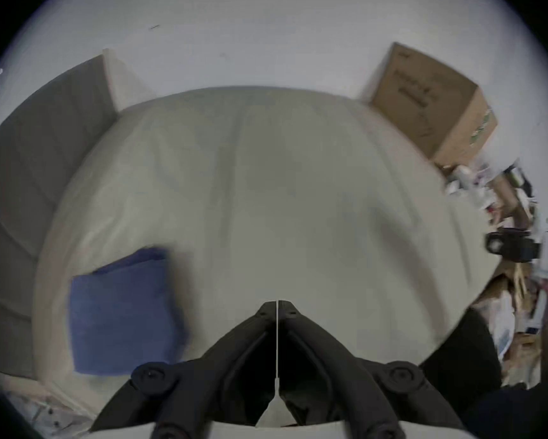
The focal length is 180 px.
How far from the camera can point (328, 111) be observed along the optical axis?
0.71 m

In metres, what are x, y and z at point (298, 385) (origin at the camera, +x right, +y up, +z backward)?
(0.012, -0.081, -0.063)

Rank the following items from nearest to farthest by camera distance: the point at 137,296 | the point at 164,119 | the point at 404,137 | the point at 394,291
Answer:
the point at 137,296 → the point at 394,291 → the point at 164,119 → the point at 404,137

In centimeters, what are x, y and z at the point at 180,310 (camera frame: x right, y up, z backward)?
(-13.6, -13.0, -21.8)

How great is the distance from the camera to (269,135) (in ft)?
1.61

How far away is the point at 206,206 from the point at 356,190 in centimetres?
34.9

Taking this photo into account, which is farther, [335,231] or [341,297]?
[335,231]

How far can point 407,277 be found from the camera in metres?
0.30

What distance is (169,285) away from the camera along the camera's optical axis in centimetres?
23.4

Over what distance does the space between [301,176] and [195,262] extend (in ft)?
0.95

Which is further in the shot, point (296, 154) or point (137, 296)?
point (296, 154)

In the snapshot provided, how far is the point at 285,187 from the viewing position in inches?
14.90

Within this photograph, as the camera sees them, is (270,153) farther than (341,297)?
Yes

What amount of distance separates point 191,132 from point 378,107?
43.06 inches

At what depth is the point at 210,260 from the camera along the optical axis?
0.27 meters

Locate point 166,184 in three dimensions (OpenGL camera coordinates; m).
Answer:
(-0.231, 0.078, -0.341)

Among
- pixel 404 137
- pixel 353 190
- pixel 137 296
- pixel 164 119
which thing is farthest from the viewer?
pixel 404 137

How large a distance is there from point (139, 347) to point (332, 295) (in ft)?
1.02

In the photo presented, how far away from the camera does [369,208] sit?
1.275 feet

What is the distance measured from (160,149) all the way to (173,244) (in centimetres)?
30.2

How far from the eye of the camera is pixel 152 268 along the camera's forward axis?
0.24m

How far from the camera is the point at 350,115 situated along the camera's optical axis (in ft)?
2.43

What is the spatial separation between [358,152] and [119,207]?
2.225 ft
